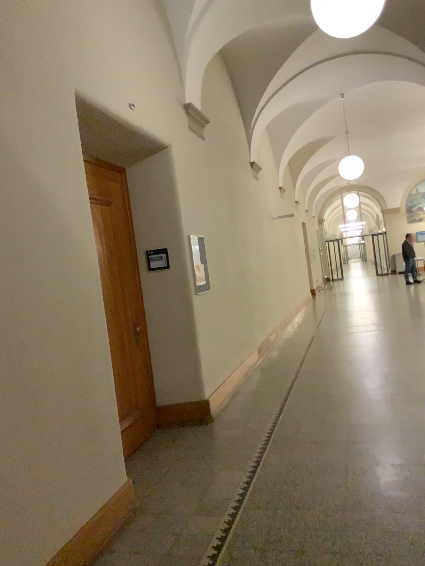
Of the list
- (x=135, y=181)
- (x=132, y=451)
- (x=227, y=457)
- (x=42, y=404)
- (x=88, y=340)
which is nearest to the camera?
(x=42, y=404)

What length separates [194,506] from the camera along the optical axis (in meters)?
2.94

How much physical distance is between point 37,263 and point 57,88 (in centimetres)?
109

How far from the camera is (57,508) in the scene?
90.5 inches

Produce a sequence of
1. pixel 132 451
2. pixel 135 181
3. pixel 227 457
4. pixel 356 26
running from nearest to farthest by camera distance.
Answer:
pixel 356 26
pixel 227 457
pixel 132 451
pixel 135 181

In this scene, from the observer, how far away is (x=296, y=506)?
9.14 ft

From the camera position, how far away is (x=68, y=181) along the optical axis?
8.87 feet

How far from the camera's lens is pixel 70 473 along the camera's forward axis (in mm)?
2430

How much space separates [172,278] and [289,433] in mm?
1756

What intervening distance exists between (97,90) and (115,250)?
1429 mm

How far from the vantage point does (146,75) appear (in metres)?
4.08

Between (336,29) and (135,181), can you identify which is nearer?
(336,29)

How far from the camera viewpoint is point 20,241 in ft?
7.37

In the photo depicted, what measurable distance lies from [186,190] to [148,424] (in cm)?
230

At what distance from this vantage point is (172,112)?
4656 mm

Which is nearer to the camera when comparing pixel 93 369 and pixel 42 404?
pixel 42 404

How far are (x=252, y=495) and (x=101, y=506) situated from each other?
947mm

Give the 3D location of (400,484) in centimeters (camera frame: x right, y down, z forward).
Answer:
(117, 129, 292)

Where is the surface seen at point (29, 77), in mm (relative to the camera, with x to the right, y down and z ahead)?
(-956, -1044, 2455)

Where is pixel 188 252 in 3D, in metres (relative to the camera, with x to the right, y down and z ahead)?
(-0.23, -0.24, 4.58)

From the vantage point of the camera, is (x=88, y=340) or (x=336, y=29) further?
(x=336, y=29)

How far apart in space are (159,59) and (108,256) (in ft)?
6.39

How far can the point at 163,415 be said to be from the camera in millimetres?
4531
